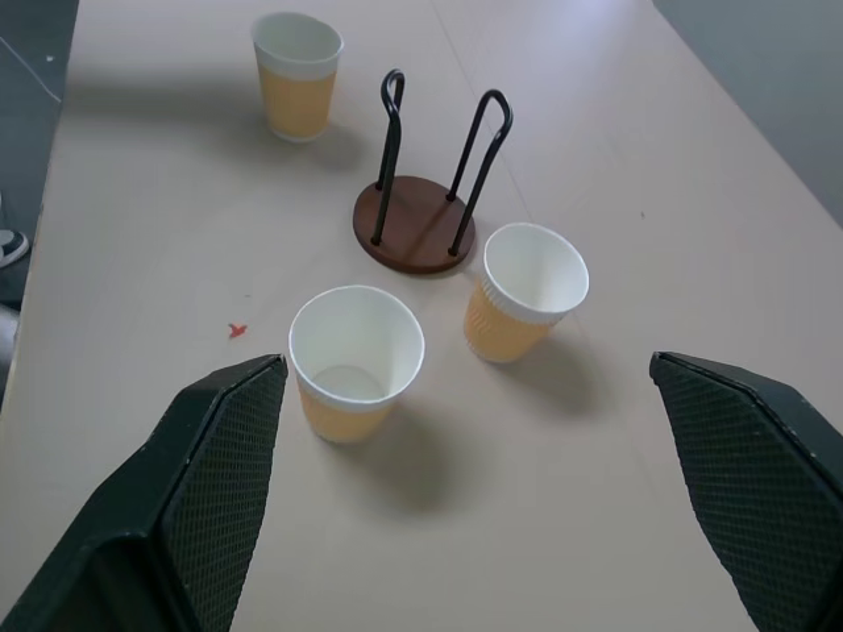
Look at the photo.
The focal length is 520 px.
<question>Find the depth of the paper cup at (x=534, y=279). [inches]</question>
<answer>The paper cup at (x=534, y=279) sits about 14.5 inches away.</answer>
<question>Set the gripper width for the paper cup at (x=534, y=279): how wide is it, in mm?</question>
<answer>64 millimeters or so.</answer>
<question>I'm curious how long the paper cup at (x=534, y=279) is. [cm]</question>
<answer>9.8 centimeters.</answer>
